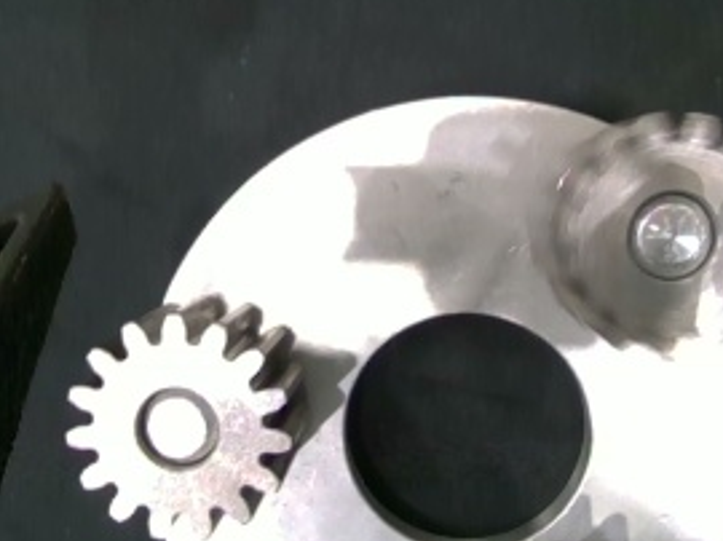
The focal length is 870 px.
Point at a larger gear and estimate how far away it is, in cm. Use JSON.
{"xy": [657, 237], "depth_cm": 15.5}
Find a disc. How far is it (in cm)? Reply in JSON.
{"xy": [700, 478], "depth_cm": 17.4}
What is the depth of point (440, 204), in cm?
17.5
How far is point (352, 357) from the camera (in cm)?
17.8
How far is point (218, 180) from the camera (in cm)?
19.1
